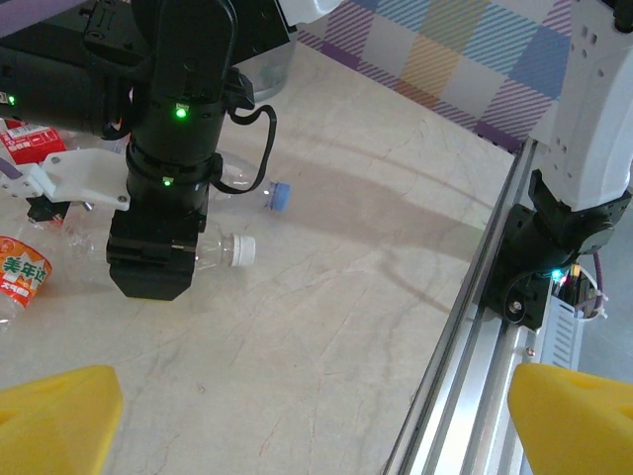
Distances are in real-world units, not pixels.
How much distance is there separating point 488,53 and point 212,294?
0.610m

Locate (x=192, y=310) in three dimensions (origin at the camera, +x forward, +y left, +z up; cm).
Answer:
(36.7, 11.2, -6.7)

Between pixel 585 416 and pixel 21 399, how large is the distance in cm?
10.4

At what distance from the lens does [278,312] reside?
15.12 inches

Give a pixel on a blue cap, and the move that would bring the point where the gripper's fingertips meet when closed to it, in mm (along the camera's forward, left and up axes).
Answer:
(278, 196), offset (330, 36, 81)

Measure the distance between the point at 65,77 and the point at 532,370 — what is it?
0.780ft

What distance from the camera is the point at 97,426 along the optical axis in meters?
0.083

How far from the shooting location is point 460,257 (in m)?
0.482

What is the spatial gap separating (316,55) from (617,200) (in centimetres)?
54.2

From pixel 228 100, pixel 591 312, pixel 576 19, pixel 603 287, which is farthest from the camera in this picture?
pixel 603 287

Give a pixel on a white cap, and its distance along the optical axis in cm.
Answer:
[238,252], 37.9 cm

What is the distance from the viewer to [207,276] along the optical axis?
0.391m

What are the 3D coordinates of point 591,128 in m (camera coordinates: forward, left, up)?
(0.306, -0.224, 0.088)

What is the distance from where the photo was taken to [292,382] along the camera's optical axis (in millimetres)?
346

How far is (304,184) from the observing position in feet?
1.645

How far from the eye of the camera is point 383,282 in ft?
1.424

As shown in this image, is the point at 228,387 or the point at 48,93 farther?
the point at 228,387

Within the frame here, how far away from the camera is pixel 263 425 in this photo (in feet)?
1.047

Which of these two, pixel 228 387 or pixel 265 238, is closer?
pixel 228 387
